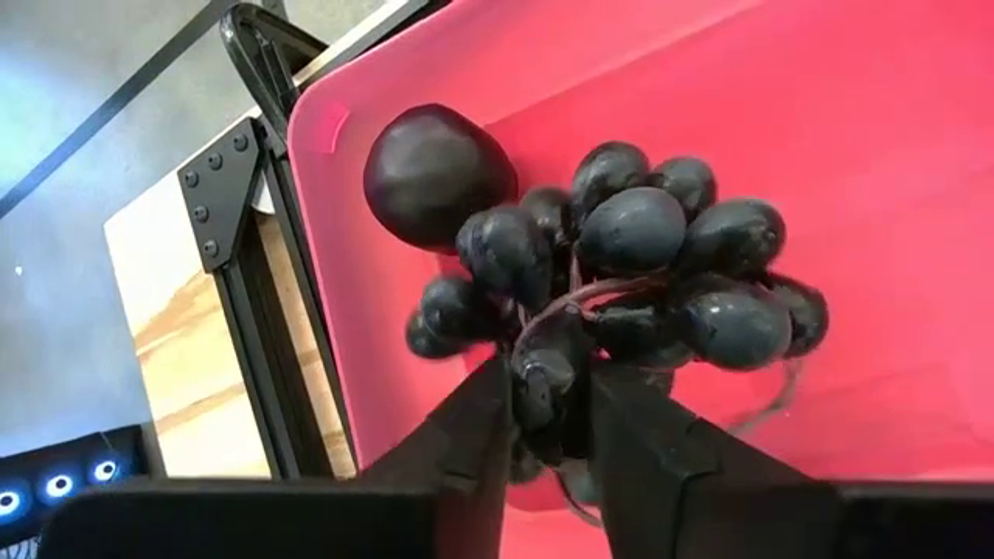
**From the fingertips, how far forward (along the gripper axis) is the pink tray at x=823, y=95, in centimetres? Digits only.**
8.2

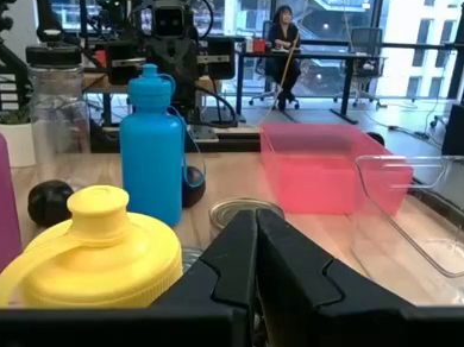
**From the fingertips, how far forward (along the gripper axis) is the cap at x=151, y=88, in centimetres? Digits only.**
32.7

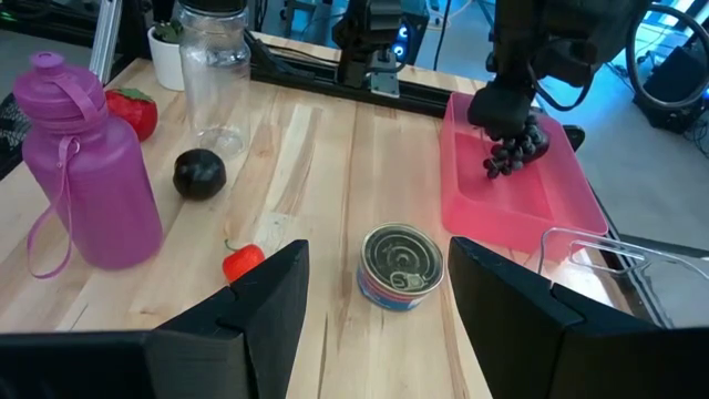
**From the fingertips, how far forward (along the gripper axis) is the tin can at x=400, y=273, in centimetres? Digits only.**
20.7

